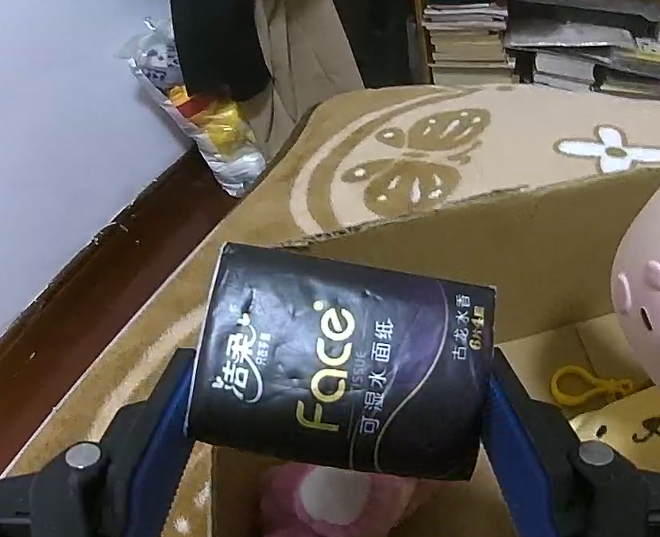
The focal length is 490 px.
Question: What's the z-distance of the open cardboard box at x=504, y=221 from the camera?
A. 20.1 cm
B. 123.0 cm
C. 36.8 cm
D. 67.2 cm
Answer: A. 20.1 cm

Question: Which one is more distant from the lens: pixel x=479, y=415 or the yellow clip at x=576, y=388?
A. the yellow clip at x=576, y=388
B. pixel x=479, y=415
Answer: A. the yellow clip at x=576, y=388

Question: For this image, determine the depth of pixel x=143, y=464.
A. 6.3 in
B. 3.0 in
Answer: B. 3.0 in

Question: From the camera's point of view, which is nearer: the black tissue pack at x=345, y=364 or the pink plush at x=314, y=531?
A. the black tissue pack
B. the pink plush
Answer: A. the black tissue pack

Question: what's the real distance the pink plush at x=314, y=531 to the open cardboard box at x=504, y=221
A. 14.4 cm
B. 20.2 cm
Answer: A. 14.4 cm

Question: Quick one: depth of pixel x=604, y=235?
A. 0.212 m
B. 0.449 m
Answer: A. 0.212 m

